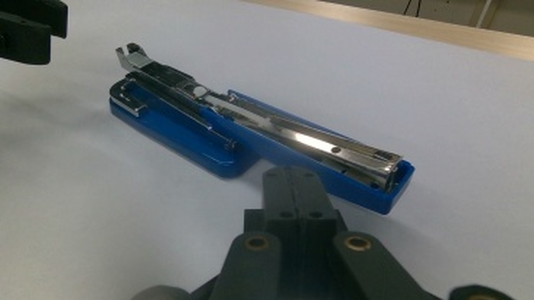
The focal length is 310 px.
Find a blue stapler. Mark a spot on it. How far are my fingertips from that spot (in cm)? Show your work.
Where the fingertips would meet: at (284, 190), depth ≈ 11.2 cm
Blue stapler: at (222, 129), depth ≈ 17.6 cm
Ahead = object depth - fingertip depth = 17.6 - 11.2 = 6.4 cm
Right of the fingertips ≈ -2.9 cm
Down from the fingertips ≈ -3.1 cm
Total distance = √(ahead² + right² + down²) = √(6.4² + (-2.9)² + (-3.1)²) = 7.7 cm
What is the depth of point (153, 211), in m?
0.170
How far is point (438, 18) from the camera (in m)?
1.198
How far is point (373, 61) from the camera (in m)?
0.261
